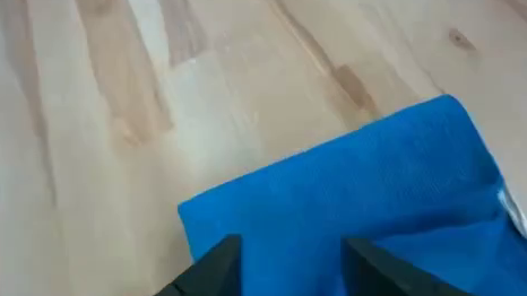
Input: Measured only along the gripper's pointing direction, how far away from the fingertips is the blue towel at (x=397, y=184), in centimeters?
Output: around 6.6 cm
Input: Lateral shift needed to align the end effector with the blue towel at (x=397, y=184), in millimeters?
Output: 51 mm to the right
